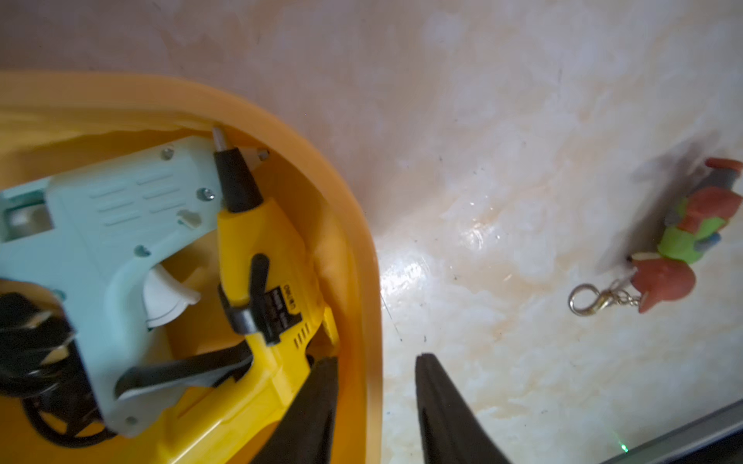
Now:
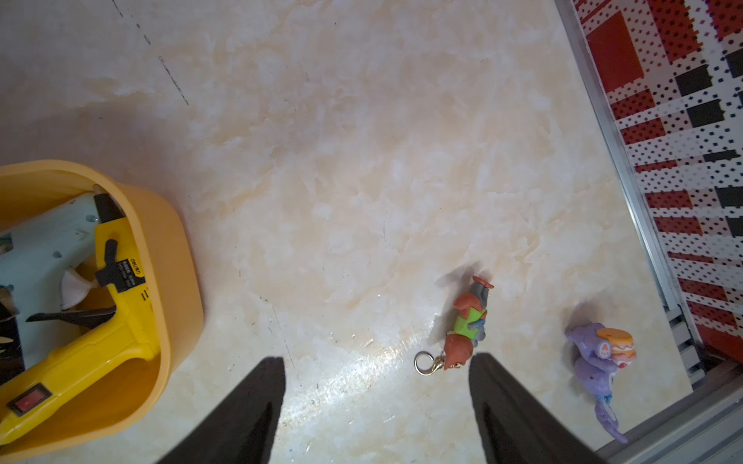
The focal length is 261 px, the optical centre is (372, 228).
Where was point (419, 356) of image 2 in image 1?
[578, 291]
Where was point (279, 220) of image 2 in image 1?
[356, 60]
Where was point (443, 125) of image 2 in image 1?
out of view
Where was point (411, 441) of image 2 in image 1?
[544, 392]
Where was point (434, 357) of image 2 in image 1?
[600, 292]
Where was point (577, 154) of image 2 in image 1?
out of view
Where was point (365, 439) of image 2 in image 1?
[485, 394]
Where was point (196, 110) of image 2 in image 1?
out of view
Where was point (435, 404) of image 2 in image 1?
[585, 350]
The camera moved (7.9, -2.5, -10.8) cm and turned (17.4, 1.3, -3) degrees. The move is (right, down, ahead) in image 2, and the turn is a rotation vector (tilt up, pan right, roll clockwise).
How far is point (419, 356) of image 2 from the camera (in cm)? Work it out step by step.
In image 1: (578, 291)
Lens distortion: small, but non-square pixels can throw off triangulation
Depth by eye: about 25.8 cm
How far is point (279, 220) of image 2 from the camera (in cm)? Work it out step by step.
In image 1: (356, 60)
Lens distortion: small, but non-square pixels can throw off triangulation
Depth by eye: about 23.9 cm
